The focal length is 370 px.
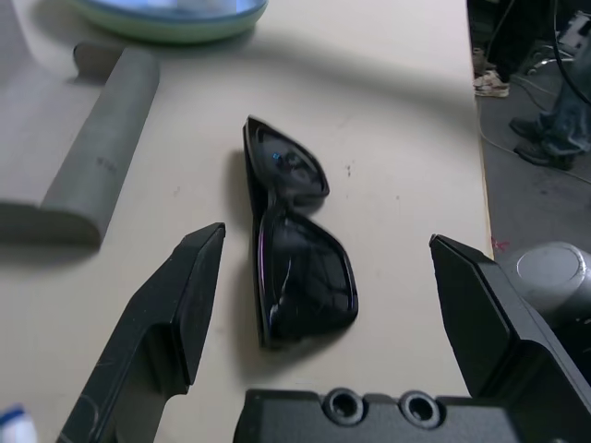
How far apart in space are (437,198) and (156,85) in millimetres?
219

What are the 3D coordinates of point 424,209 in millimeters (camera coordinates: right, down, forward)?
(85, -9, 240)

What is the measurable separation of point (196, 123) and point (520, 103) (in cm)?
237.5

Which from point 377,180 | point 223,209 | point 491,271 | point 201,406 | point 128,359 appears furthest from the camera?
point 377,180

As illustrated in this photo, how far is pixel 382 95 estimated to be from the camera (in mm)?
330

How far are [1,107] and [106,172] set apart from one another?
10.7cm

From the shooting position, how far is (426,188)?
25.5 cm

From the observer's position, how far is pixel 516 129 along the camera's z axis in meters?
1.870

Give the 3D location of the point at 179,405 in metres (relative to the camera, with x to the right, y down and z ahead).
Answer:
(-0.045, 0.071, 0.142)

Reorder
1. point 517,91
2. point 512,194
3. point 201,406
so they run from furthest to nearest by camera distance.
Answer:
point 517,91 > point 512,194 > point 201,406

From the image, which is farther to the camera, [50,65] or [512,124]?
[512,124]

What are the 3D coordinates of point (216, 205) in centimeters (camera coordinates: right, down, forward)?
(-4.6, -1.1, 21.1)

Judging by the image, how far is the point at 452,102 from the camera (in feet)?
1.131

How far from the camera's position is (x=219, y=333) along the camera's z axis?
0.163 meters

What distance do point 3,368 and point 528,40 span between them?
2.545 meters

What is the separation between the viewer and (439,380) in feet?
0.548

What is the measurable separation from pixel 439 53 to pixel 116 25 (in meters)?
0.338

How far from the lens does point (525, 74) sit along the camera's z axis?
2.355 m

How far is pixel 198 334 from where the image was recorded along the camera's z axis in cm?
9.5

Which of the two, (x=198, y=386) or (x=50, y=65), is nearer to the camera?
(x=198, y=386)

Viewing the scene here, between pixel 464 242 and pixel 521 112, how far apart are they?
2236 mm

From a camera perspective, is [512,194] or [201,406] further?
[512,194]

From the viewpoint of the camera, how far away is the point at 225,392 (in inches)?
5.82
